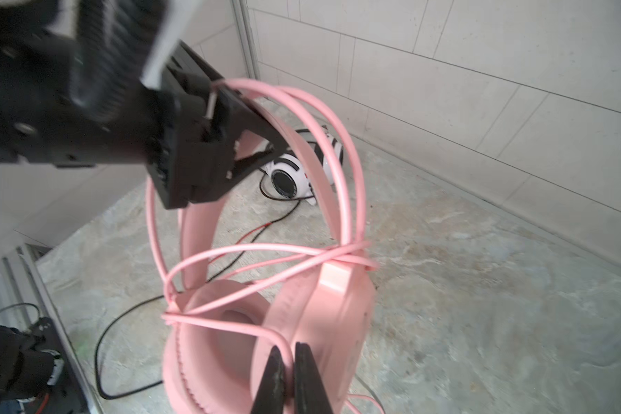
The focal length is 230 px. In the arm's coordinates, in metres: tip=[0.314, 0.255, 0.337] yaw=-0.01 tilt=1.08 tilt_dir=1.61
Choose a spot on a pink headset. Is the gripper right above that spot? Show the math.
Pink headset: pixel (319, 312)
Spot straight below the gripper: (309, 388)
Offset right in the image ≈ 0.015 m
Offset up in the image ≈ 0.019 m
Image right, in the arm's axes = (cos(yaw), sin(yaw)) = (cos(-0.01), sin(-0.01)) = (1.000, -0.010)
Image up, in the arm's axes = (-sin(yaw), cos(yaw)) = (0.010, 1.000)
Move = offset right × image right + offset up × image up = 0.015 × (1.000, -0.010) + 0.019 × (0.010, 1.000) = (0.015, 0.019) m
New position = tip + move = (0.314, 0.255) + (0.015, 0.019) = (0.329, 0.274) m
Length of the move = √(0.015² + 0.019²) = 0.024 m
Lined up (within 0.02 m)? 0.024 ≥ 0.02, so no
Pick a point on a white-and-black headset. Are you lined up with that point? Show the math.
White-and-black headset: pixel (285, 171)
Spot straight below the gripper: (309, 388)
Offset right in the image ≈ -0.027 m
Offset up in the image ≈ 0.333 m
Image right, in the arm's axes = (cos(yaw), sin(yaw)) = (cos(-0.01), sin(-0.01)) = (1.000, -0.010)
Image up, in the arm's axes = (-sin(yaw), cos(yaw)) = (0.010, 1.000)
Move = offset right × image right + offset up × image up = -0.027 × (1.000, -0.010) + 0.333 × (0.010, 1.000) = (-0.024, 0.333) m
New position = tip + move = (0.314, 0.255) + (-0.024, 0.333) = (0.290, 0.588) m
Length of the move = √((-0.024)² + 0.333²) = 0.334 m
Lined up (within 0.02 m)? 0.334 ≥ 0.02, so no
